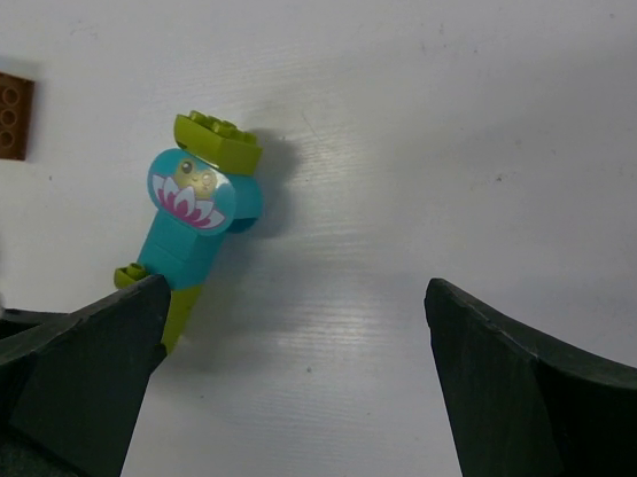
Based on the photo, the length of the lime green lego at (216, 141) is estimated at 5.0 cm.
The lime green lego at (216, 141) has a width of 2.4 cm.
